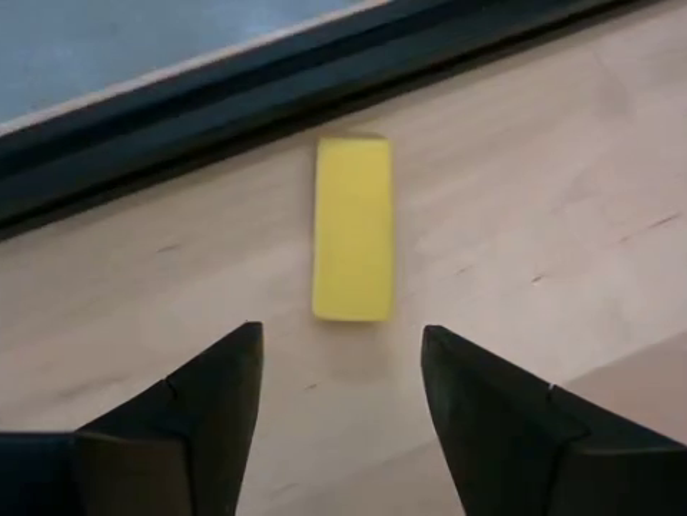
In the pointing direction, the distance still to close between the jaws and the black rail is 1.4 in.
For a straight-on approach to the small plain yellow block, shift the end effector 0.2 in right and 0.8 in up.
The arm's lateral step to align the jaws with the black rail is 2.3 in left.
In the gripper's frame, the black rail sits relative to its pointing line, up or down, at 1.7 in up.
